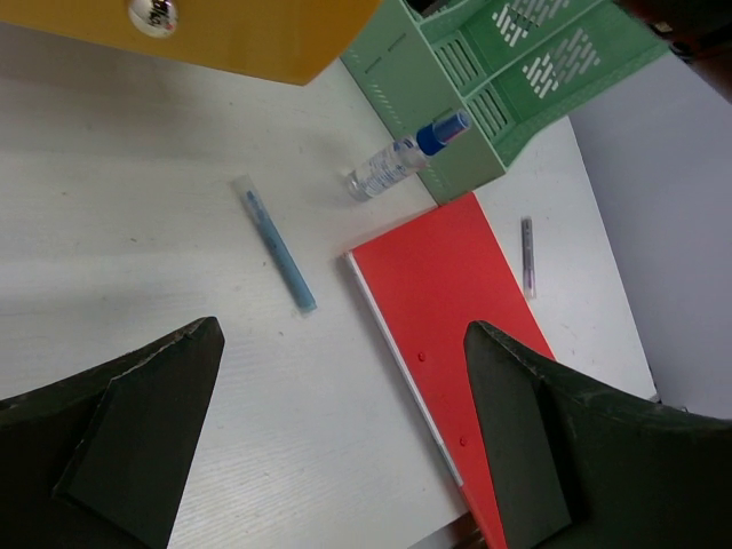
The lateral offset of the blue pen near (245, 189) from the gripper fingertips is 3in to the left.
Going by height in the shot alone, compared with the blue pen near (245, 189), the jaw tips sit lower.
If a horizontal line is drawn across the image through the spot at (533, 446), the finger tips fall above it.
